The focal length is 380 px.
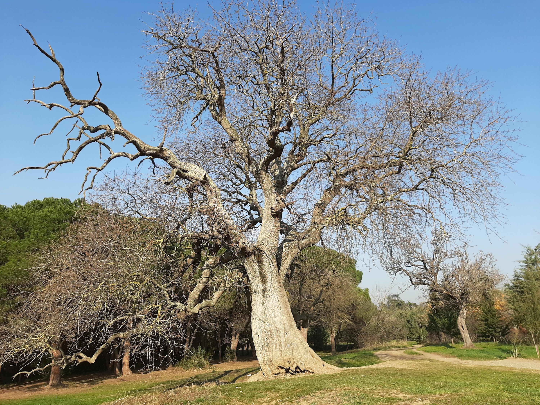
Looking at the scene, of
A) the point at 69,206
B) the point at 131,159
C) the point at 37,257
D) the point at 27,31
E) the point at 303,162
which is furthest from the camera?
the point at 69,206

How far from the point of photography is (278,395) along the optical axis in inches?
310

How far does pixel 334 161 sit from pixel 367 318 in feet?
84.8

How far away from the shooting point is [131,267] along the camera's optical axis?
9.32 meters

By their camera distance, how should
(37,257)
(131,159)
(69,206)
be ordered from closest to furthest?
(131,159), (37,257), (69,206)

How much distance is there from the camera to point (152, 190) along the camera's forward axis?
11.8 metres

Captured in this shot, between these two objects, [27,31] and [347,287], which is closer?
[27,31]

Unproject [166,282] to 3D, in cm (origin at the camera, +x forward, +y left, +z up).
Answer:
(1131, 311, -242)

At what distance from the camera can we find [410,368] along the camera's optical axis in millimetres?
11156

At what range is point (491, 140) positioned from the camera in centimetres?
1093

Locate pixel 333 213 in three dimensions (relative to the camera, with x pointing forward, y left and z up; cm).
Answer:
(1073, -182, -32)

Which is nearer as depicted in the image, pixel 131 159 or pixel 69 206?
pixel 131 159

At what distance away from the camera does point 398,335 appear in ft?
123

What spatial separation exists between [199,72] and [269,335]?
8749 millimetres

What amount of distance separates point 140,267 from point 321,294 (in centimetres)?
1080

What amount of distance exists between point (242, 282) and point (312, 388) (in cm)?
436

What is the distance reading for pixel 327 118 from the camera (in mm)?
12805

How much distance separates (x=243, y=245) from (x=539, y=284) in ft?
62.1

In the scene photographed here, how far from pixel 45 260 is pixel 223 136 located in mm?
9729

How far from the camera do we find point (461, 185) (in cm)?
1105

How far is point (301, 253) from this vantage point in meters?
15.2

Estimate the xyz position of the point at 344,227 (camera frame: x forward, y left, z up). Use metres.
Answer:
(10.53, -2.08, -0.69)
